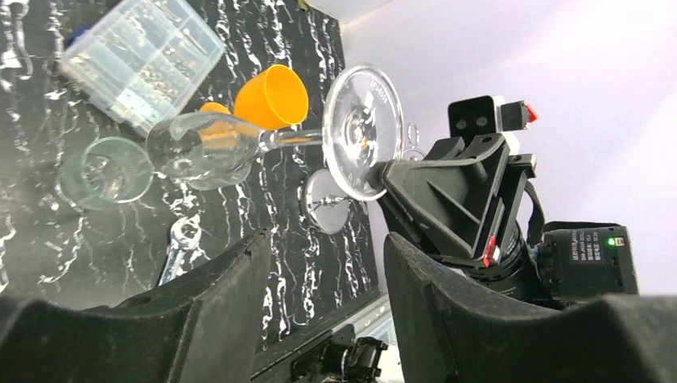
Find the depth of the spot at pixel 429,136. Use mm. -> I'd estimate 840 mm.
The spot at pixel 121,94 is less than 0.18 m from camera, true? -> no
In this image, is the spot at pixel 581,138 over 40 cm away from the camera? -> yes
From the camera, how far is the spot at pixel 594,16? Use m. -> The spot at pixel 594,16 sits about 0.641 m away.
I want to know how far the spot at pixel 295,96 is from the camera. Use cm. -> Around 51.3 cm.
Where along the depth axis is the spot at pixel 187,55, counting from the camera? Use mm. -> That's 504 mm.
